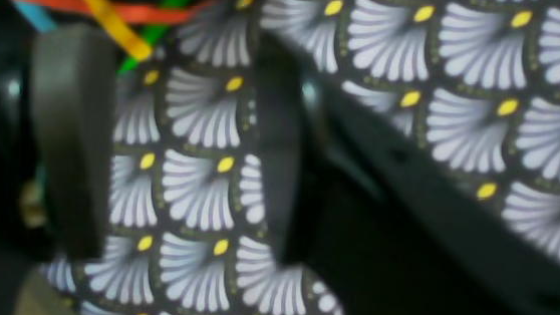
hey which is further back, point <140, 229> or point <458, 309>
(1) point <140, 229>
(2) point <458, 309>

(1) point <140, 229>

hey which is further back, point <429, 304> or point <138, 155>
(1) point <138, 155>
(2) point <429, 304>

(1) point <138, 155>

hey which is further back, point <67, 289> or point <397, 262>
(1) point <397, 262>
(2) point <67, 289>

(2) point <67, 289>

does the camera sit more than 9 centimeters from point <463, 108>
(1) Yes
(2) No

(1) Yes

Point <67, 289> is how far from point <458, 309>?
(1) 15.3 centimeters
(2) 22.9 centimeters

(1) 15.3 centimeters

What is the direct line distance between point <463, 108> and point <429, 304>?
(1) 12.0 centimeters
(2) 6.5 centimeters

(1) 12.0 centimeters

How long would a straight line from point <140, 229> to point <397, 262> be?
(1) 12.3 centimeters
(2) 23.6 centimeters
(3) 6.4 centimeters

(1) 12.3 centimeters

